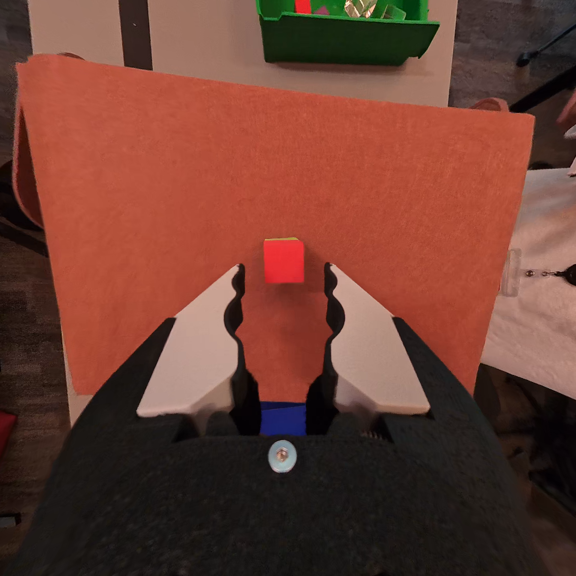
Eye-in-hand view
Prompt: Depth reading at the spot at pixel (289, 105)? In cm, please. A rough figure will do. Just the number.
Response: 18

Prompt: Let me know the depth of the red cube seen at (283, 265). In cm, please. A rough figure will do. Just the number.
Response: 15

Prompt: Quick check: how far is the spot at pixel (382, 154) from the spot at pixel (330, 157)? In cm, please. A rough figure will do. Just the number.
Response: 4

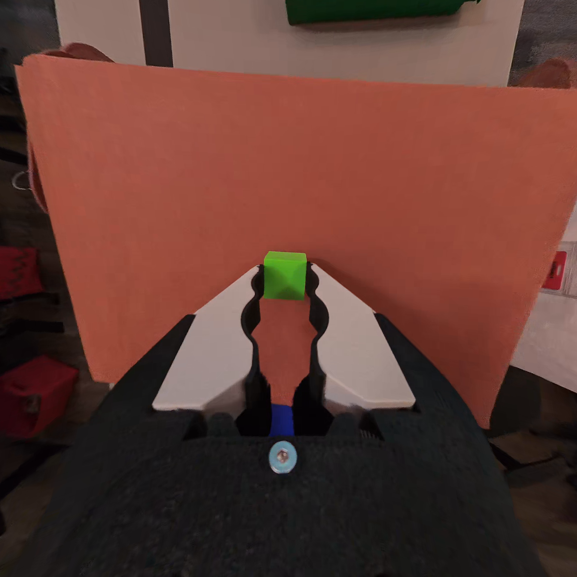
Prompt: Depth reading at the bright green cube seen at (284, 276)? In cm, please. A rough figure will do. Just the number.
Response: 14

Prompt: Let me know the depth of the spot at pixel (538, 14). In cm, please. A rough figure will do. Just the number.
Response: 120

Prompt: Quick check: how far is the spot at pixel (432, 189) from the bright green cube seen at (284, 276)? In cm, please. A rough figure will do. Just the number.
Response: 12

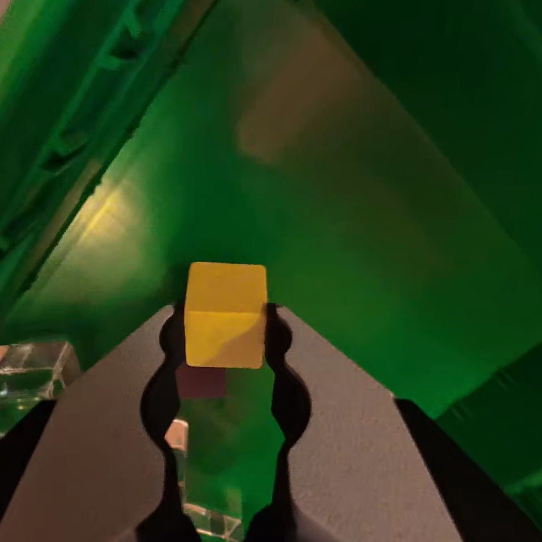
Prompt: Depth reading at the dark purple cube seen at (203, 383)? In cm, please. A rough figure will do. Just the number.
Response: 15

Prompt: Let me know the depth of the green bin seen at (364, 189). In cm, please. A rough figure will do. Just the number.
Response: 17

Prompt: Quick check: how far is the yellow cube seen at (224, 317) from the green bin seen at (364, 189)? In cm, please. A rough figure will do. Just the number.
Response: 7

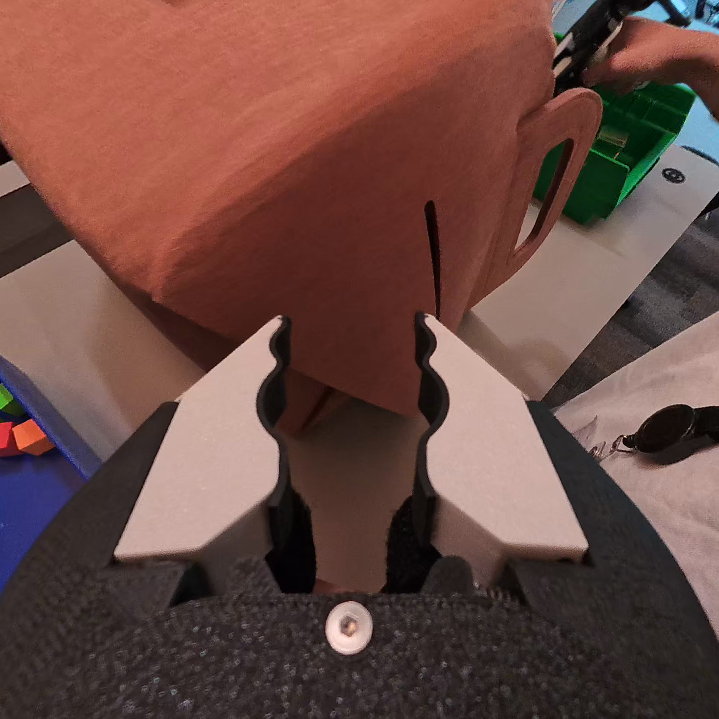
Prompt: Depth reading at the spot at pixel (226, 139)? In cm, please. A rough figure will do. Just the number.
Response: 16

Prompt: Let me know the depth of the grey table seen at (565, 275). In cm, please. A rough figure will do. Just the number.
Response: 51

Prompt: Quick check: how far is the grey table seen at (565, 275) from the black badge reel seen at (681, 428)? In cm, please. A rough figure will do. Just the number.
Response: 34

